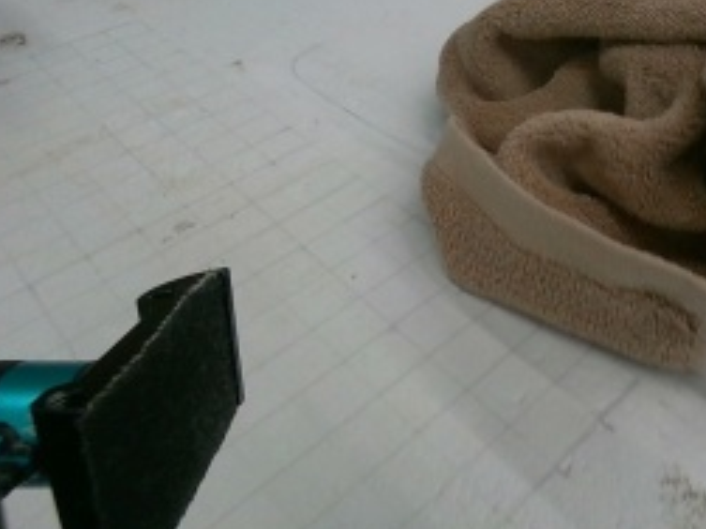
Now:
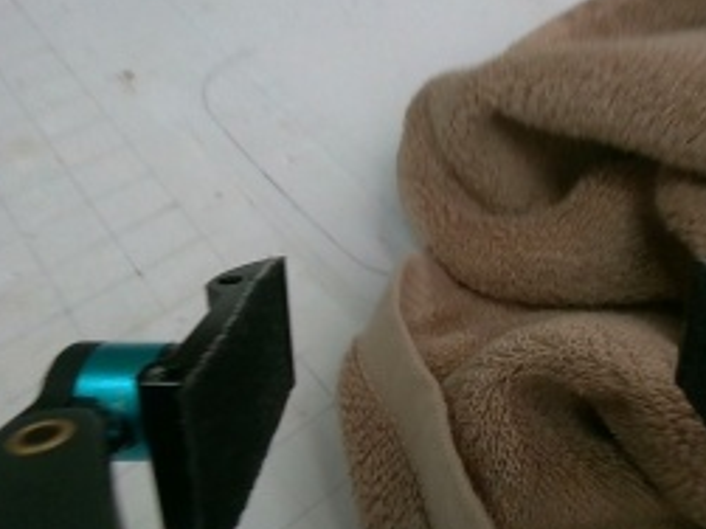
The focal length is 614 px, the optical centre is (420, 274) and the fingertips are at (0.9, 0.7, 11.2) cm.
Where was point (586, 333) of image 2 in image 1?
[564, 113]
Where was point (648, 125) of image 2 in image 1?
[588, 13]
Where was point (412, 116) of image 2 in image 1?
[444, 56]
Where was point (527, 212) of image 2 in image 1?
[525, 95]
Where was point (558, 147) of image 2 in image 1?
[539, 64]
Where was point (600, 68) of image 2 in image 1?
out of view
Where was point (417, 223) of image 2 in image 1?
[455, 109]
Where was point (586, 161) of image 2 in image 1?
[557, 63]
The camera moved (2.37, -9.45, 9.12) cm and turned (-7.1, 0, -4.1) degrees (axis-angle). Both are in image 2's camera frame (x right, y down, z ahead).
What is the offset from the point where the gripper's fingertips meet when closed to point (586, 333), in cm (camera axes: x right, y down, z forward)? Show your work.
In image 1: (564, 113)
Lens distortion: small
Without the rotation = (564, 113) rotated by (7.1, 0, 4.1) degrees = (584, 40)
Parallax in y = 40 − 333 = -293 px
Pixels from centre = 40 − 274 = -234 px
Depth = (focal length × move down − pixels from centre × move ahead) / parallax = (614 × (-9.45) − (-234) × 9.12) / (-293) = (-5802.3 − (-2134.08)) / (-293) = -3668.22 / (-293) = 12.5 cm
Right of the camera = (x − centre x) × depth / focal length = (586 − 420) × 12.5 / 614 = 3.4 cm
Down from the camera = (y − centre y) × depth / focal length = (333 − 274) × 12.5 / 614 = 1.2 cm
Offset = (right, down, depth) − fingertips = (3.4, 1.2, 12.5) − (0.9, 0.7, 11.2) = (2.5, 0.5, 1.3) cm
Between the fingers? maybe
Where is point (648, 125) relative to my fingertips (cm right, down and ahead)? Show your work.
In image 1: (588, 13)
Lens distortion: small
Without the rotation = (588, 13) rotated by (7.1, 0, 4.1) degrees = (621, -68)
Parallax in y = -68 − 125 = -193 px
Pixels from centre = -68 − 274 = -342 px
Depth = (focal length × move down − pixels from centre × move ahead) / parallax = (614 × (-9.45) − (-342) × 9.12) / (-193) = (-5802.3 − (-3119.04)) / (-193) = -2683.26 / (-193) = 13.9 cm
Right of the camera = (x − centre x) × depth / focal length = (648 − 420) × 13.9 / 614 = 5.2 cm
Down from the camera = (y − centre y) × depth / focal length = (125 − 274) × 13.9 / 614 = -3.4 cm
Offset = (right, down, depth) − fingertips = (5.2, -3.4, 13.9) − (0.9, 0.7, 11.2) = (4.3, -4.1, 2.7) cm
Between the fingers? no
